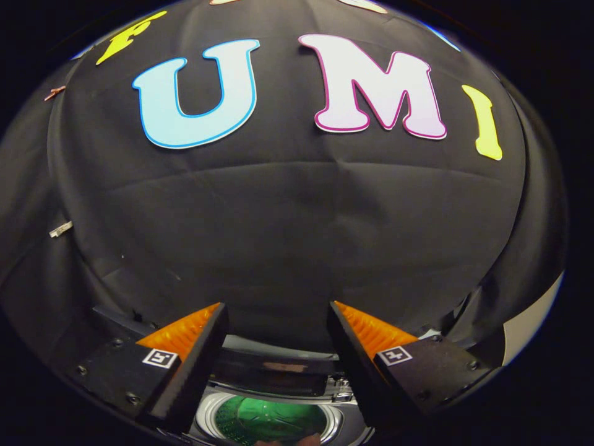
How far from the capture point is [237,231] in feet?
1.482

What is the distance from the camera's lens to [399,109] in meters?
0.336

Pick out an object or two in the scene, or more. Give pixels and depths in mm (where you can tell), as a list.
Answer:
- washing machine (273, 396)
- small square coded marker (160, 358): 55 mm
- black cloth wall (273, 248): 475 mm

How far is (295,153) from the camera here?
0.381 metres

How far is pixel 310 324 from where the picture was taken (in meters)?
0.619

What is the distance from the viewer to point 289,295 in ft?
1.790

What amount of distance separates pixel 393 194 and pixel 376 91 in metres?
0.273

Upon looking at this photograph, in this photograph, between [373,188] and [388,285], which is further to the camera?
[388,285]

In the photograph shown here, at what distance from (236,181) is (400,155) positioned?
362 mm

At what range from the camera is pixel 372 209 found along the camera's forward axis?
44.1cm

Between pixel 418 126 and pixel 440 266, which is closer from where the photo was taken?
pixel 418 126

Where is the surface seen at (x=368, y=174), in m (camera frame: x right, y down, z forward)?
(0.154, -0.119, 0.405)

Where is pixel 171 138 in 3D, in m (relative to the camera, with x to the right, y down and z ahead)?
(-0.267, -0.218, 0.345)

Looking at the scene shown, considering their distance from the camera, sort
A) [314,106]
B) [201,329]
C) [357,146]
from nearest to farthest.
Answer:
[201,329], [314,106], [357,146]

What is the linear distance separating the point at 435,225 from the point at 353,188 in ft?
0.929

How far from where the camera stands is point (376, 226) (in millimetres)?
460

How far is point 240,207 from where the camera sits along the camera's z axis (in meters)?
0.427

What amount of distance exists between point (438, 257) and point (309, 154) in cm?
51.9
